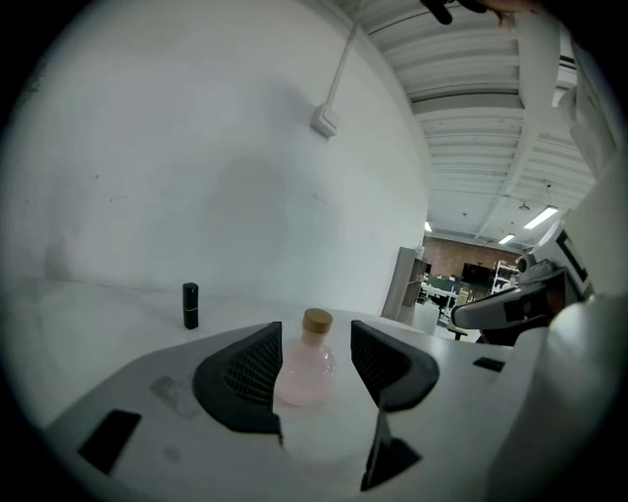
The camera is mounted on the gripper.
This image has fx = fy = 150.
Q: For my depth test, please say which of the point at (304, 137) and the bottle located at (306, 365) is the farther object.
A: The point at (304, 137)
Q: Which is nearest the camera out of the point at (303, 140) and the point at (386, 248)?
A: The point at (303, 140)
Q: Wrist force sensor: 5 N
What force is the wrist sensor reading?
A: The wrist force sensor reads 5 N.
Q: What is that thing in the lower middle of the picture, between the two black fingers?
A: It's a round, pinkish bottle with a tan cap.
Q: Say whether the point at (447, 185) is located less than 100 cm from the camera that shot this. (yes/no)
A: No
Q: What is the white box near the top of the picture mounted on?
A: The white wall.
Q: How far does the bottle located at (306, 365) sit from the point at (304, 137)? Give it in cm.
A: 53.0 cm
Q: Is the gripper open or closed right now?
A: The gripper is open, with a gap between its two black fingers.
